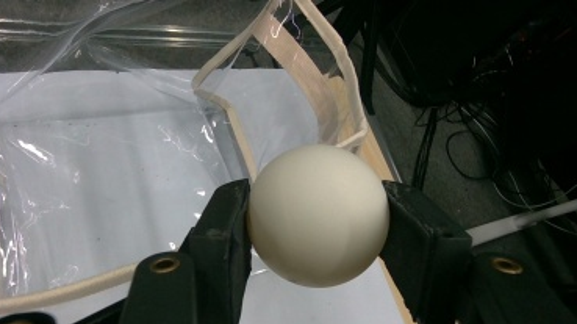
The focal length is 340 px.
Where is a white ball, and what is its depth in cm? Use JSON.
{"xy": [318, 205], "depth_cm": 8.6}
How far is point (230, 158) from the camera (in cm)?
39.5
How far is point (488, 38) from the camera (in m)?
1.260
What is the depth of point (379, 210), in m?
0.089
